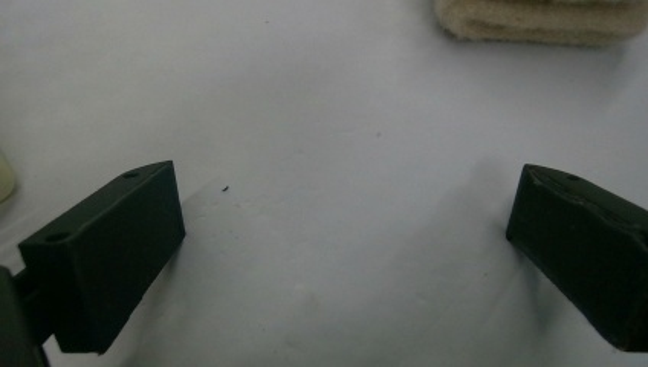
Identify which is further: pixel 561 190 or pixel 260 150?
pixel 260 150

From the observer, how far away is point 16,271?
9.0cm

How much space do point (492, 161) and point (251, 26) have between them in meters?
0.10

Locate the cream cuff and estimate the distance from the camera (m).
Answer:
(537, 20), 0.111 m

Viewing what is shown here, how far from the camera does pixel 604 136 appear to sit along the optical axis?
11.1 cm

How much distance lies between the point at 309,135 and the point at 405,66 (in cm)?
4.6

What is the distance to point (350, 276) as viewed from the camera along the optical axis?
3.58 inches

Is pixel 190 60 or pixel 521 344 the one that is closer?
pixel 521 344

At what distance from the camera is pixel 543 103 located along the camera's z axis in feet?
0.38

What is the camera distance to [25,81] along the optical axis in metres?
0.11

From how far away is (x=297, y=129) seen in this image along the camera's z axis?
0.11 metres

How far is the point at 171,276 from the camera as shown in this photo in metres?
0.09

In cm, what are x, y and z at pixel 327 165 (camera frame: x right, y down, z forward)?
(0.1, -0.6, 10.4)

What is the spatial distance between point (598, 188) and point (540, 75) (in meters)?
0.07

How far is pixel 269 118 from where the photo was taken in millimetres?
111

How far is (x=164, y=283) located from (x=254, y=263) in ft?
0.08

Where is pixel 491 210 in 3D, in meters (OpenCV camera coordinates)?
(0.050, 0.008, 0.100)

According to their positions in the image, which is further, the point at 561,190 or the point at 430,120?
the point at 430,120
